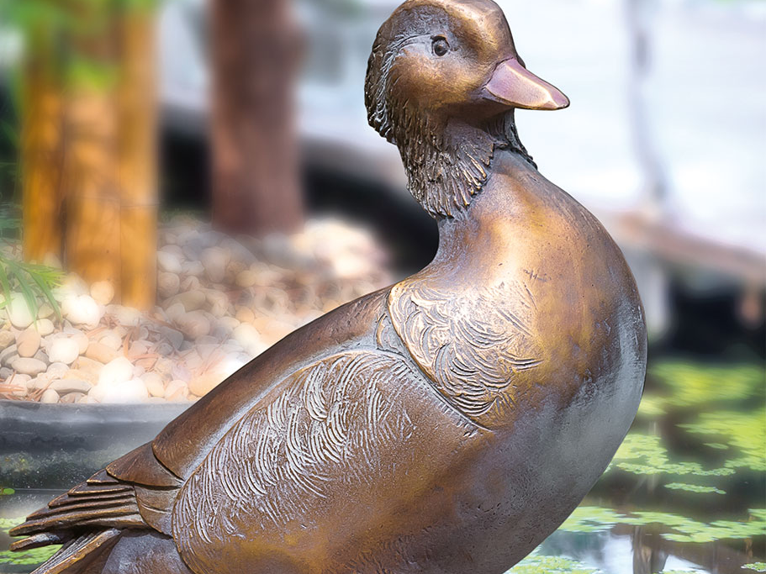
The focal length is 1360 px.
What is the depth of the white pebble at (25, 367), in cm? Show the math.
Edges: (9, 361), (46, 370)
Actual size ~ 11.8 cm
Size in pixels = sqrt((46 - 9)**2 + (370 - 361)**2) = 38 px
Depth = focal length * actual size / size in pixels = 1360 * 11.8 / 38 = 422.3 cm
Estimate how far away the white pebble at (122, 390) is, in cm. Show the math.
Edges: (91, 397), (146, 388)
Actual size ~ 17.2 cm
Size in pixels = sqrt((146 - 91)**2 + (397 - 388)**2) = 56 px
Depth = focal length * actual size / size in pixels = 1360 * 17.2 / 56 = 417.7 cm
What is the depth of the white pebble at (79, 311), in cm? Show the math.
Edges: (61, 310), (103, 310)
Actual size ~ 13.7 cm
Size in pixels = 103 - 61 = 42 px
Depth = focal length * actual size / size in pixels = 1360 * 13.7 / 42 = 443.6 cm
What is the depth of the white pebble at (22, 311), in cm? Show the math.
Edges: (13, 295), (31, 324)
Actual size ~ 10.9 cm
Size in pixels = sqrt((31 - 13)**2 + (324 - 295)**2) = 34 px
Depth = focal length * actual size / size in pixels = 1360 * 10.9 / 34 = 436.0 cm
